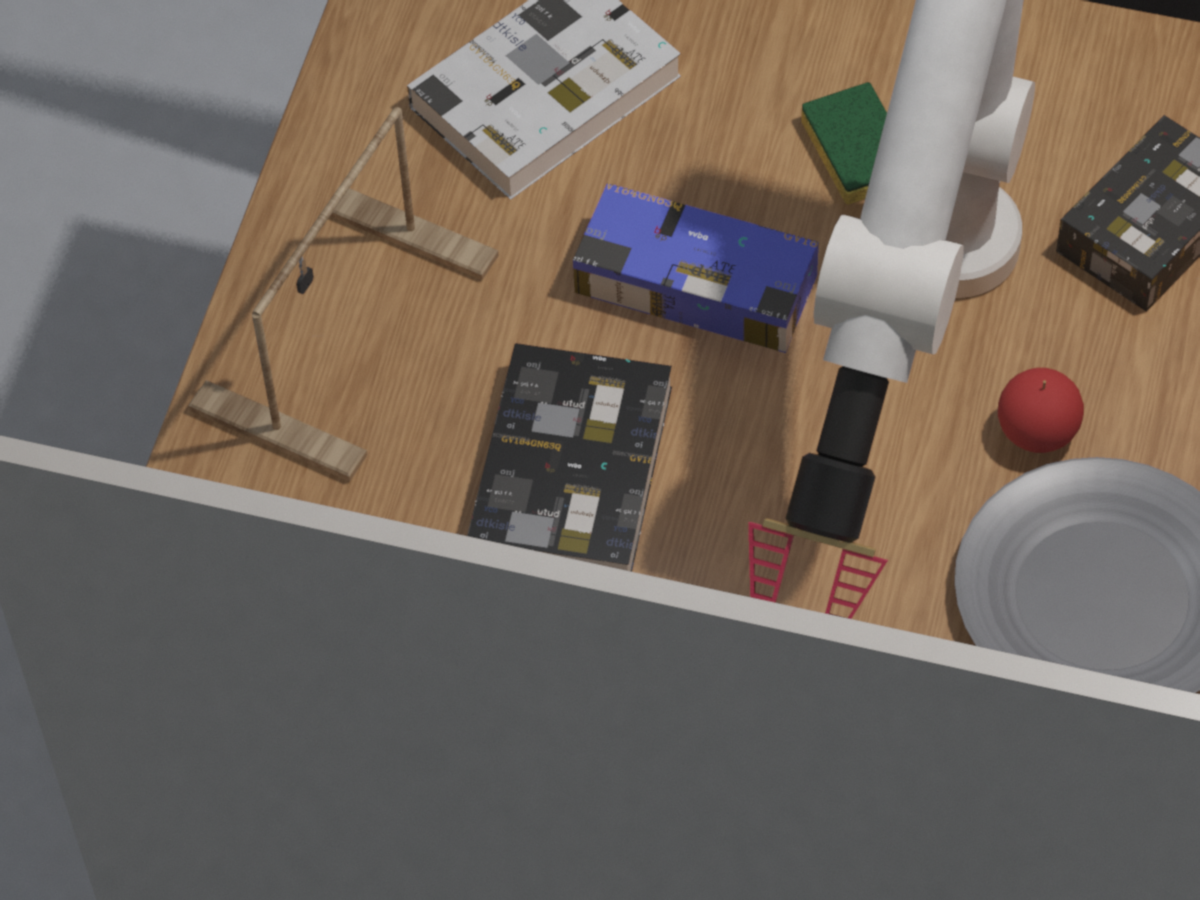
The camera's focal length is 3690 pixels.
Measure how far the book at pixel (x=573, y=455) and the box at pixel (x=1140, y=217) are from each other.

0.54 m

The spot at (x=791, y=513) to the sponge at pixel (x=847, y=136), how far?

0.54 m

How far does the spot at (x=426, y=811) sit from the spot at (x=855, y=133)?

0.75 m

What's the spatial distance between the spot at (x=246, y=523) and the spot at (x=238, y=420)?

0.51 m

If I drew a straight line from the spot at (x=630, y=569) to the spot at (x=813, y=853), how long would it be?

0.33 m

